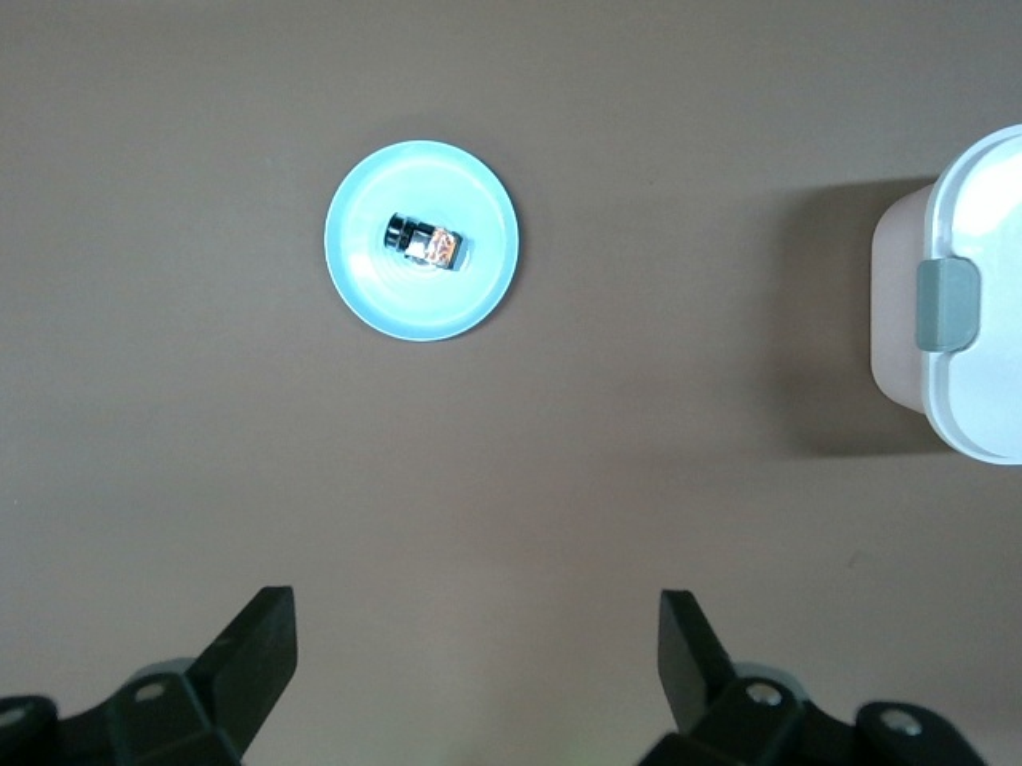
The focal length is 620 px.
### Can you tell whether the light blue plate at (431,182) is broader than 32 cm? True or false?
false

